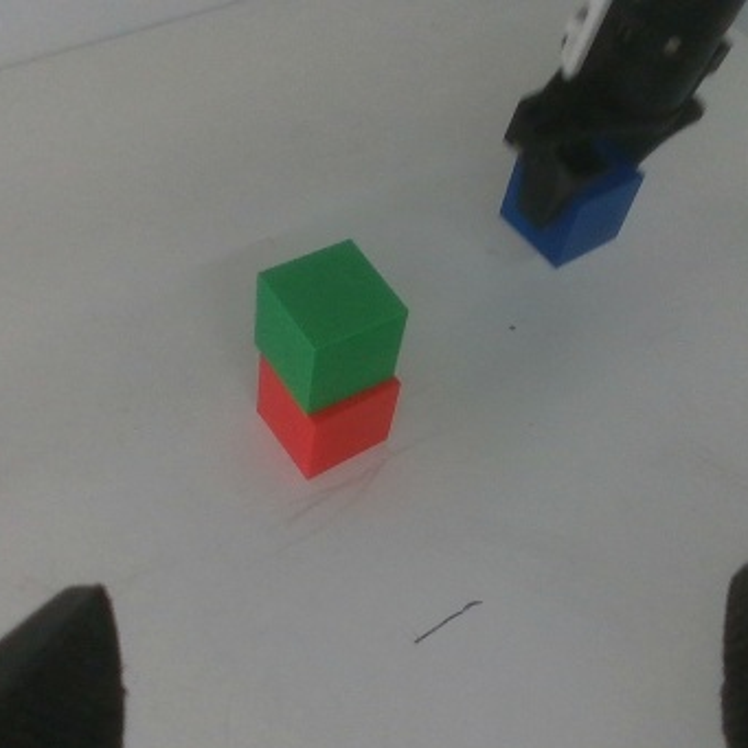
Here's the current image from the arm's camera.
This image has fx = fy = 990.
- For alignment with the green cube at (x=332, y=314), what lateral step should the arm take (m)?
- 0.032 meters left.
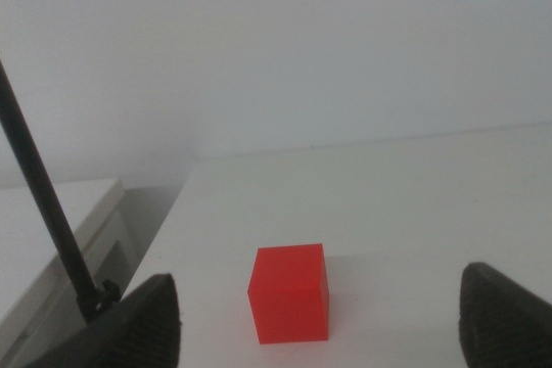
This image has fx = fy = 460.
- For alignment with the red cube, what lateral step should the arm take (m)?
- 0.019 meters left.
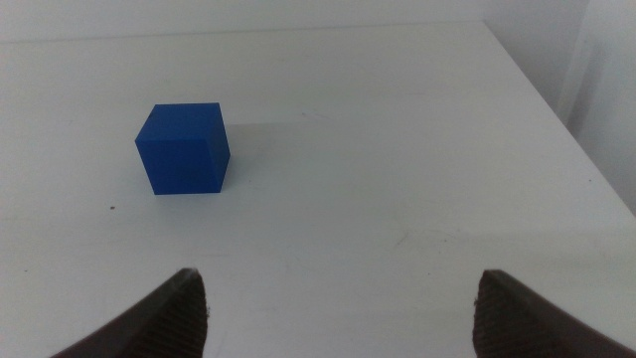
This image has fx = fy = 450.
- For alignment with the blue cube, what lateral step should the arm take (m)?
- 0.103 meters left.
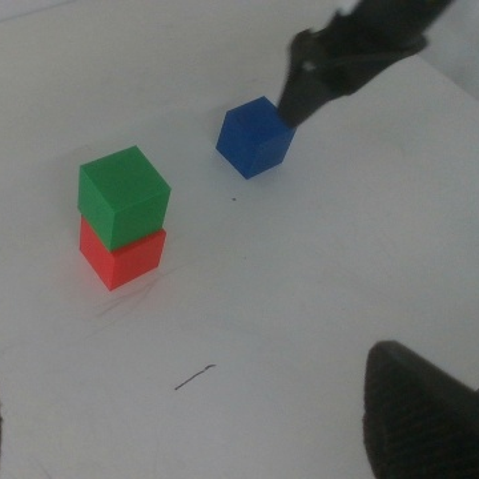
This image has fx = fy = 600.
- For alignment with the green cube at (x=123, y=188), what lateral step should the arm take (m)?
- 0.035 meters left.
